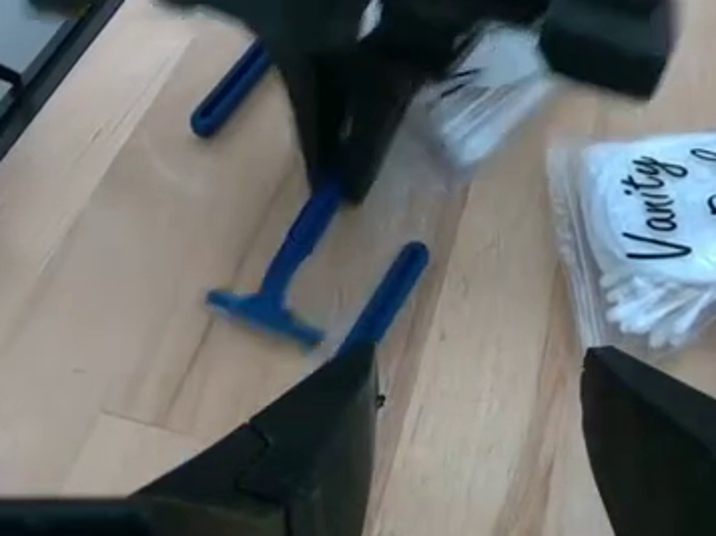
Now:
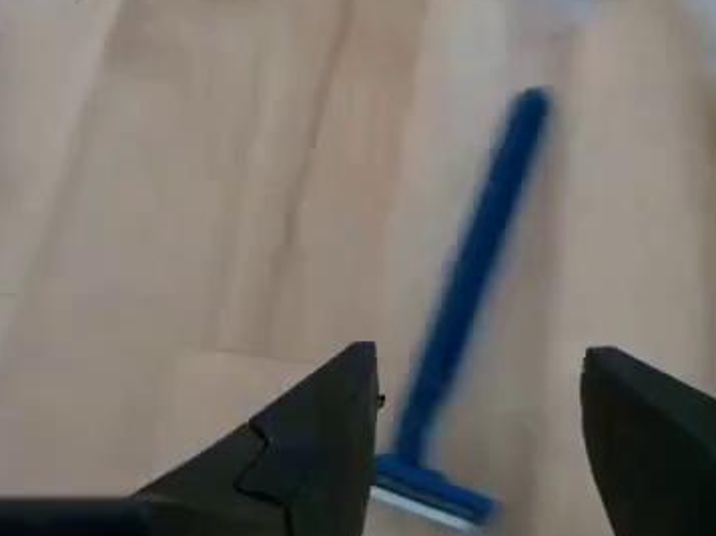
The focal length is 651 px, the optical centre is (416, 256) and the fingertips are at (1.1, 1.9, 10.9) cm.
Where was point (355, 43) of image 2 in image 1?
[286, 199]
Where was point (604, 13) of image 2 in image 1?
[476, 188]
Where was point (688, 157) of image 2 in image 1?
[533, 306]
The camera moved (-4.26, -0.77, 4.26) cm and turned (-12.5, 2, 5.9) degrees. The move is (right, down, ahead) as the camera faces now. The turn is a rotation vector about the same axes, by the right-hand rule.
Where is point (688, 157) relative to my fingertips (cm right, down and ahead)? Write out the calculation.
In image 1: (533, 306)
Lens distortion: small
With the camera's turn undone = (533, 306) rotated by (12.5, -2, -5.9) degrees = (508, 152)
Shift in x = 508 − 688 = -180 px
Pixels from centre = 508 − 416 = 92 px
Depth = (focal length × move right − pixels from centre × move ahead) ÷ shift = (651 × (-4.26) − 92 × 4.26) ÷ (-180) = (-2773.26 − 391.92) ÷ (-180) = -3165.18 ÷ (-180) = 17.6 cm
Right of the camera = (x − centre x) × depth ÷ focal length = (688 − 416) × 17.6 ÷ 651 = 7.4 cm
Down from the camera = (y − centre y) × depth ÷ focal length = (157 − 256) × 17.6 ÷ 651 = -2.7 cm
From the fingertips = (right, down, depth) − fingertips = (7.4, -2.7, 17.6) − (1.1, 1.9, 10.9) = (6.3, -4.6, 6.7) cm
Between the fingers? no
